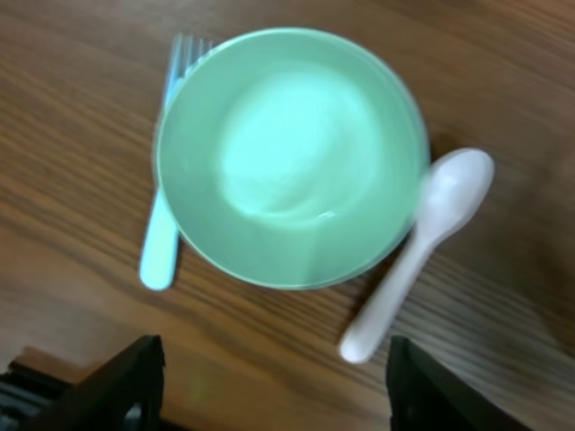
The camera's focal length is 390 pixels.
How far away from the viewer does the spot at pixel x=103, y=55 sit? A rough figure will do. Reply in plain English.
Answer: Looking through the camera, the spot at pixel x=103, y=55 is about 20 cm away.
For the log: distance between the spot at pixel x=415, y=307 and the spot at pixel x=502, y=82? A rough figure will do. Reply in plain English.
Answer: A straight line from the spot at pixel x=415, y=307 to the spot at pixel x=502, y=82 would be 14 cm long.
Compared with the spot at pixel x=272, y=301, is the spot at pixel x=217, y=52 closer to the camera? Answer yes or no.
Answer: Yes.
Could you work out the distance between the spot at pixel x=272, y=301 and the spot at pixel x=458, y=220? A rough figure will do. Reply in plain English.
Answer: Measured in 3D, the distance from the spot at pixel x=272, y=301 to the spot at pixel x=458, y=220 is 12 cm.
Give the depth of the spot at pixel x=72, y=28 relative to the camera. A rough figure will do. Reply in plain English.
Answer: From where the picture was taken, the spot at pixel x=72, y=28 is about 20 cm away.
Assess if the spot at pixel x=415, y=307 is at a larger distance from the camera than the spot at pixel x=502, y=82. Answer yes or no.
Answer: Yes.
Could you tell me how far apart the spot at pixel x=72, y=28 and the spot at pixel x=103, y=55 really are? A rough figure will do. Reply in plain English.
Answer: A string stretched from the spot at pixel x=72, y=28 to the spot at pixel x=103, y=55 would measure 2 cm.
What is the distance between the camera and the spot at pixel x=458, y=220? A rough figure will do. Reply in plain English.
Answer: Measured from the camera, the spot at pixel x=458, y=220 is 21 cm away.
